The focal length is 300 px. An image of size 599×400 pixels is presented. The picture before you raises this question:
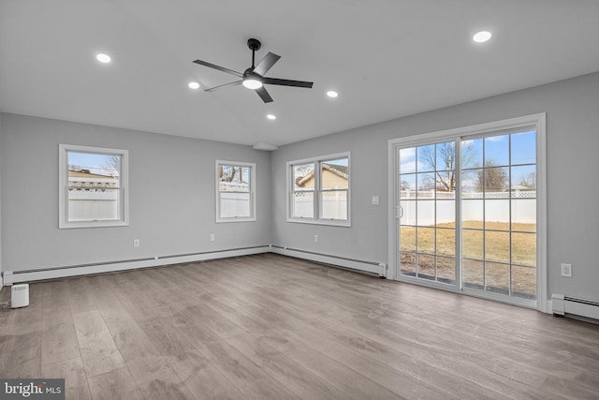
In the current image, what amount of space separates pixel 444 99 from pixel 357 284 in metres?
2.91

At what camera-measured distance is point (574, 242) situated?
10.8 feet

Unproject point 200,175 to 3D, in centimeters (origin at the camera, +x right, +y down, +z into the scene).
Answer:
(-211, -52, 644)

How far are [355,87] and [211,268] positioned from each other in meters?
4.07

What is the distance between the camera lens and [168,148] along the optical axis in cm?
604

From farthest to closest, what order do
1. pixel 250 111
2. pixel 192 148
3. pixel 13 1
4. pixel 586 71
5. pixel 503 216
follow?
pixel 192 148 → pixel 250 111 → pixel 503 216 → pixel 586 71 → pixel 13 1

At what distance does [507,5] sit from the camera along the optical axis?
238 centimetres

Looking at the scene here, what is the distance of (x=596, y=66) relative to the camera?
306 cm

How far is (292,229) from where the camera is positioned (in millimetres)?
6918

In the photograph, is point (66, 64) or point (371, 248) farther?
point (371, 248)

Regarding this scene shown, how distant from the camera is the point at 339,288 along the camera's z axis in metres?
4.38

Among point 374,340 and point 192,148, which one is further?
point 192,148

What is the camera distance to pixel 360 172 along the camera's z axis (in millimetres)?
5461

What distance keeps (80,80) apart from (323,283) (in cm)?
429

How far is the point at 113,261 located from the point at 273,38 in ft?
15.5

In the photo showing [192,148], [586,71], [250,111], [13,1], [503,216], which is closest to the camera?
[13,1]

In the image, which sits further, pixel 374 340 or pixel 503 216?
pixel 503 216

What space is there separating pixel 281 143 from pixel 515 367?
19.0ft

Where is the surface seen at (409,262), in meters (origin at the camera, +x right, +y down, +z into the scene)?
(1.74, 0.99, 4.78)

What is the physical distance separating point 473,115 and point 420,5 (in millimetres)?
2120

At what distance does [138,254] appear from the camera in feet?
18.6

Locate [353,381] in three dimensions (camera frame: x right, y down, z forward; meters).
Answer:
(0.37, 1.25, 2.08)

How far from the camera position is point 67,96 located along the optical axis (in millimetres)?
4152
